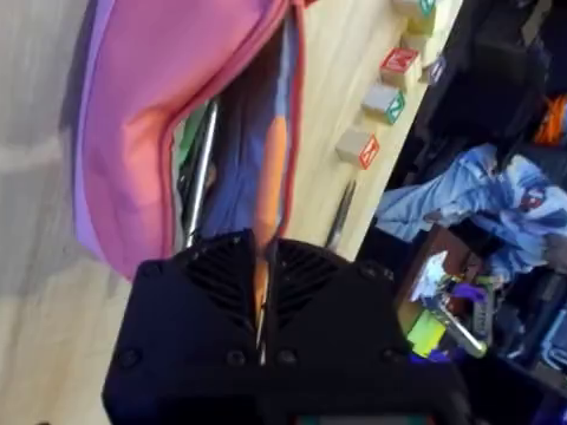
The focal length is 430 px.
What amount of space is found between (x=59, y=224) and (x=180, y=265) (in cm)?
13.3

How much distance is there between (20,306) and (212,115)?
6.54 inches

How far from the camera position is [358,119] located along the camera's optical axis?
0.470 m

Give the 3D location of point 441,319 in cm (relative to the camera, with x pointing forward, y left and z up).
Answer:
(156.9, -55.3, -37.7)

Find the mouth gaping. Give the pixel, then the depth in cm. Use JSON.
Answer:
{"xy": [238, 159], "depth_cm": 26.3}

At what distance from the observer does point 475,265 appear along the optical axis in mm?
1739

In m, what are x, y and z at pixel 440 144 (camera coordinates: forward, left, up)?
(2.391, -0.842, 0.368)

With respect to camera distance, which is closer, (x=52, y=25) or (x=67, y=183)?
(x=52, y=25)

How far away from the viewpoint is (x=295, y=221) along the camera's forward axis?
1.507ft

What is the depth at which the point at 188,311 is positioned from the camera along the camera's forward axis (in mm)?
142

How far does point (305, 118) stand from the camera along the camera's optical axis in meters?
0.397

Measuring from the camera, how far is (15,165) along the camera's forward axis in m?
0.221

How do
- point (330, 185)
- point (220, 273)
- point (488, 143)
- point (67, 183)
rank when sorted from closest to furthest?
point (220, 273), point (67, 183), point (330, 185), point (488, 143)

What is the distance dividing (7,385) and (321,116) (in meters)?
0.331

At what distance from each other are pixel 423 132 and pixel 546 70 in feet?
2.206

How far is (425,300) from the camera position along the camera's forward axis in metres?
1.474

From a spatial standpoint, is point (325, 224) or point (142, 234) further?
point (325, 224)

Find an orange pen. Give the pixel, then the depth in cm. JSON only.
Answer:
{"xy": [274, 167], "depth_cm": 18.5}

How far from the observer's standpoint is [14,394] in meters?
0.282
